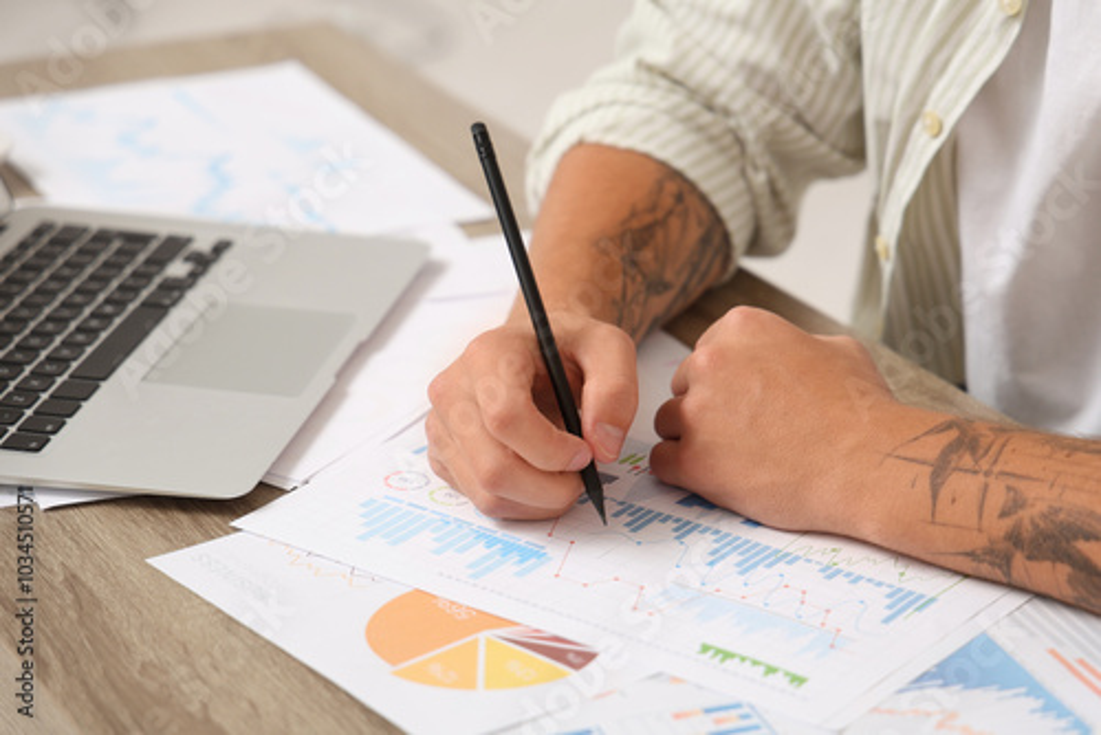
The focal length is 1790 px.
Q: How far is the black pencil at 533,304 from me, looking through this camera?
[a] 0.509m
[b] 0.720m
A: [b]
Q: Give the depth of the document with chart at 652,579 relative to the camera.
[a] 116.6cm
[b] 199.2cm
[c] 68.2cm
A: [c]
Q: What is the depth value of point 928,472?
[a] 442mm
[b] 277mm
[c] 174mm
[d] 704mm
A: [d]
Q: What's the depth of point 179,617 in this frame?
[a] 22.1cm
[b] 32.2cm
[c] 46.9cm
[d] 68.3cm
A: [d]
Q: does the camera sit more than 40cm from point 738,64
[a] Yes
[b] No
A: [a]
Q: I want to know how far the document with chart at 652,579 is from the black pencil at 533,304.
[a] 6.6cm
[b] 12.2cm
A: [b]
